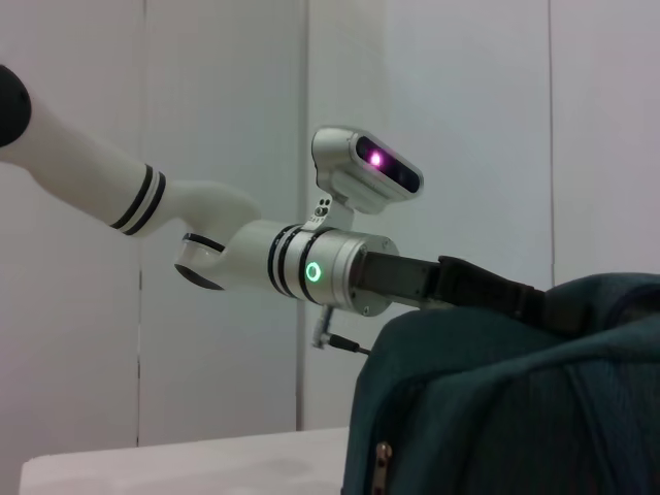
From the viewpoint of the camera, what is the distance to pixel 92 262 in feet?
4.401

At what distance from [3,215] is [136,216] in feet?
3.149

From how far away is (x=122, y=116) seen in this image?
135.5 centimetres

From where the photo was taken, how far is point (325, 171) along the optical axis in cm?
45.3

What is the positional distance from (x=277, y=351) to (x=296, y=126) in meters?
0.539

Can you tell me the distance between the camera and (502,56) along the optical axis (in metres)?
0.854

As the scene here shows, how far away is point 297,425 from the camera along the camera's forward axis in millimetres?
1511

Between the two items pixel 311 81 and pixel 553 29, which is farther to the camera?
pixel 311 81

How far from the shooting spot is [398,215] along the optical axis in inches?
43.30

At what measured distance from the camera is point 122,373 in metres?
1.369

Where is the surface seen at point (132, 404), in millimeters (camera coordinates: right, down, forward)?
(-448, 339, 1379)

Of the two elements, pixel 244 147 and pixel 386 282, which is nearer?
pixel 386 282

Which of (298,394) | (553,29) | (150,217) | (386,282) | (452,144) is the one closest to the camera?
(386,282)

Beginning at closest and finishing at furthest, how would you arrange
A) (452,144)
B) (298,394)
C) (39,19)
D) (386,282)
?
(386,282) < (452,144) < (39,19) < (298,394)

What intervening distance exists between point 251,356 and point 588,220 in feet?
3.046

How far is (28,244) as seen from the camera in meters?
1.298

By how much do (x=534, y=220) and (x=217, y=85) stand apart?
2.883ft

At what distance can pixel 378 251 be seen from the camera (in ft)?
1.360

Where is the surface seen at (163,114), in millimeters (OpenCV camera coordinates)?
(-383, -299, 1385)

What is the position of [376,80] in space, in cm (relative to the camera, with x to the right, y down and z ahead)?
(7.4, -31.5, 116.4)

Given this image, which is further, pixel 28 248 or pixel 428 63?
pixel 28 248

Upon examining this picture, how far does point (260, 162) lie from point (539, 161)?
802 millimetres
